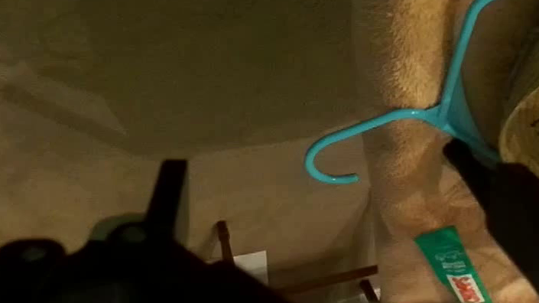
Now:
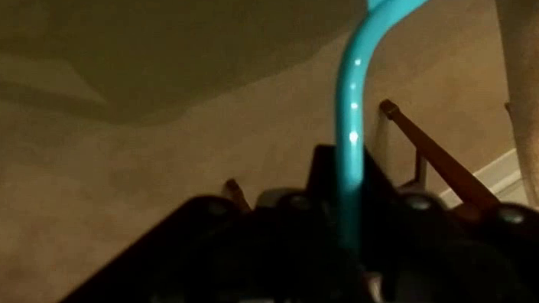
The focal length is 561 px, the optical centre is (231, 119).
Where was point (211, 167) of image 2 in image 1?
[205, 206]
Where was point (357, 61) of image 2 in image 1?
moved
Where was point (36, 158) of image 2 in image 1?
[58, 167]
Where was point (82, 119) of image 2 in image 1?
[104, 144]
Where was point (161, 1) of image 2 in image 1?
[192, 65]
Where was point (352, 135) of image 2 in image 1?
moved
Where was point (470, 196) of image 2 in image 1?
hidden
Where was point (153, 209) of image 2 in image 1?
hidden
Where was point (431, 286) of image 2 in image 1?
on the gripper
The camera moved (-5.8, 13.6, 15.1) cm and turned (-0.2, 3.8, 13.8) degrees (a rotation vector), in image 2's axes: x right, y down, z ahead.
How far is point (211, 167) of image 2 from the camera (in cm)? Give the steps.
Same point in image 1: (205, 206)
Lens distortion: small
Corrected for the turn = (205, 206) rotated by (0.2, -3.8, -13.8) degrees = (189, 213)
Disparity in y = 213 - 167 = 46 px
Pixels from centre = 213 - 119 = 94 px
Depth = (focal length * move down - pixels from centre * move ahead) / disparity = (561 * 13.6 - 94 * 15.1) / 46 = (7629.6 - 1419.4) / 46 = 6210.2 / 46 = 135.0 cm
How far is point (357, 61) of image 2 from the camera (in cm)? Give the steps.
Same point in image 1: it moved, so can't triangulate
Estimated depth ≈ 13.5 cm
